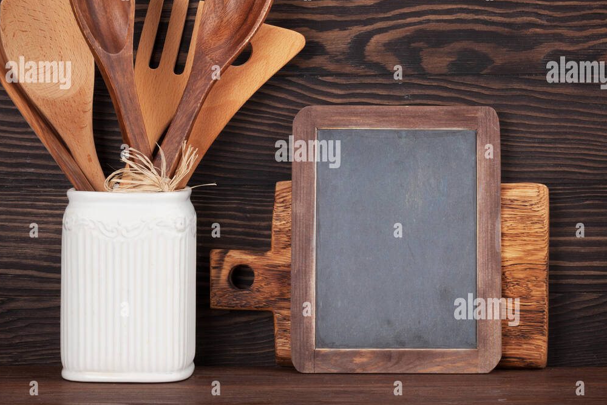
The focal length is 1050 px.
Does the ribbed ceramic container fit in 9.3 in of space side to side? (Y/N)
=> Y
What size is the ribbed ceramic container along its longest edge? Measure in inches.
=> 6.4 in
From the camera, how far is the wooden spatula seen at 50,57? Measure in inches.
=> 36.7 in
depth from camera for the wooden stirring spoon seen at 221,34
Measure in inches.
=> 36.7 in
